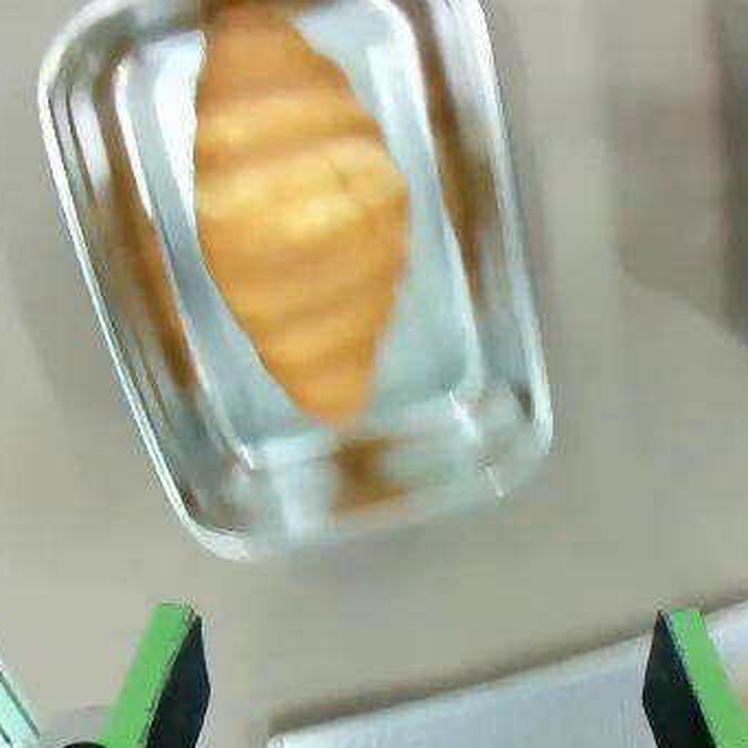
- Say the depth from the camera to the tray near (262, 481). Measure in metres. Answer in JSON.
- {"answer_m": 0.286}
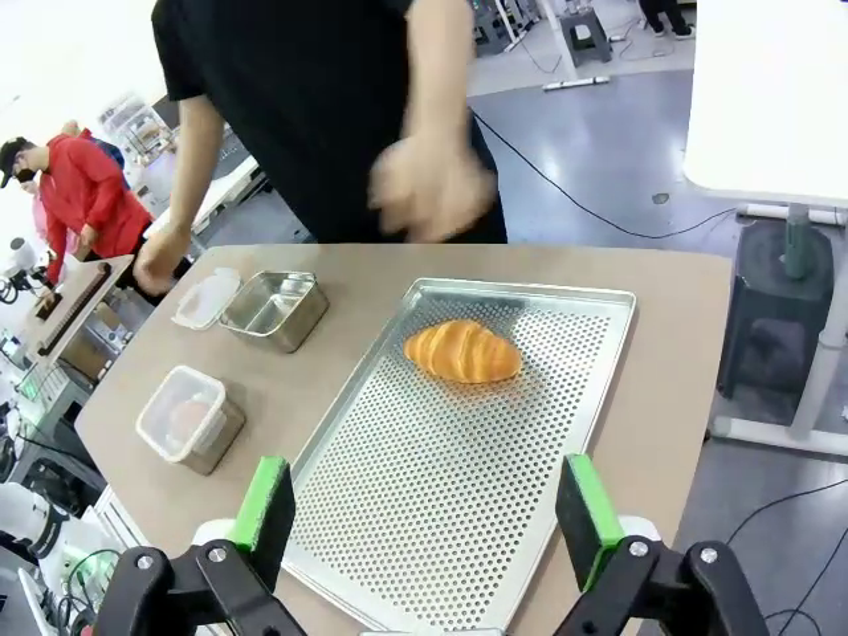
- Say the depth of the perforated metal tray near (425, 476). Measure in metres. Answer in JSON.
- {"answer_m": 0.457}
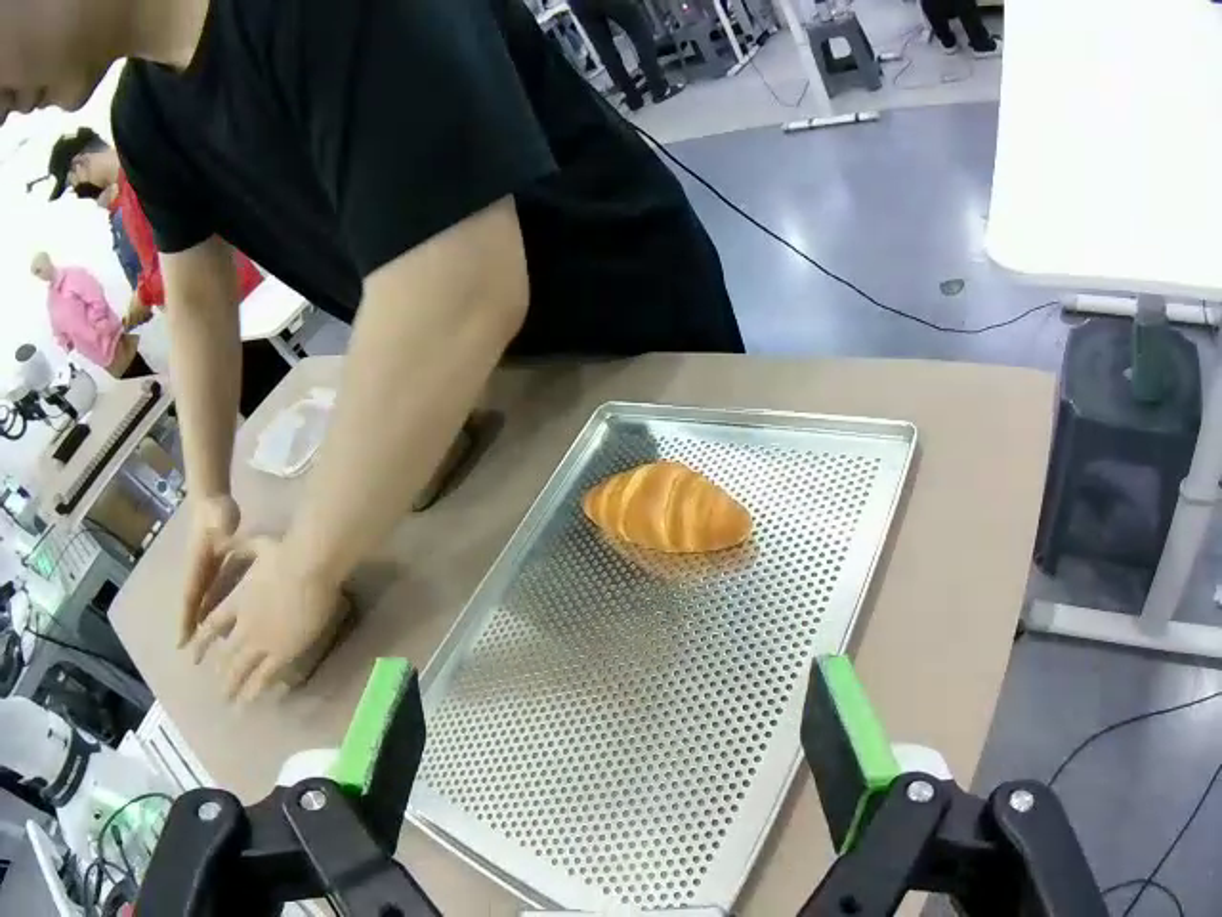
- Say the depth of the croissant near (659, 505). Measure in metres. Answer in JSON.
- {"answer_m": 0.490}
